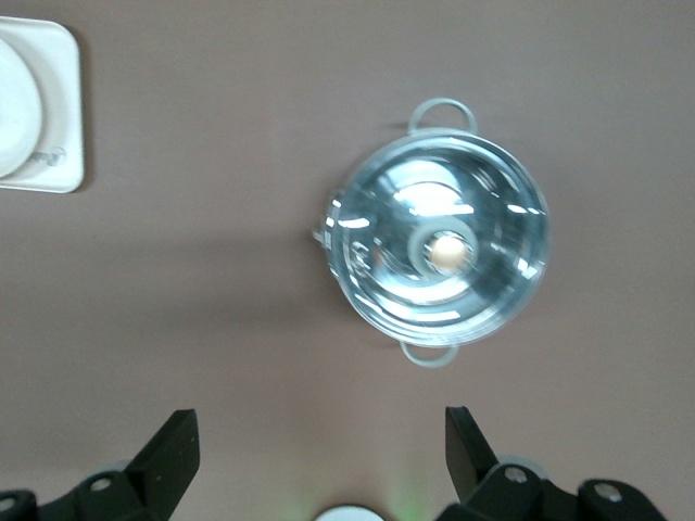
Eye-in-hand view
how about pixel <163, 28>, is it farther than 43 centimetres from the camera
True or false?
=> true
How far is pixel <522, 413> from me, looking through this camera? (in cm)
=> 65.0 centimetres
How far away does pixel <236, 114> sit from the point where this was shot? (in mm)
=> 565 millimetres
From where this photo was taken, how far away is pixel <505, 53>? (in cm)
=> 54.1 centimetres
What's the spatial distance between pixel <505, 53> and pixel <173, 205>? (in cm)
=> 49.4 centimetres
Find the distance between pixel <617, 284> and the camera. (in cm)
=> 60.4 centimetres
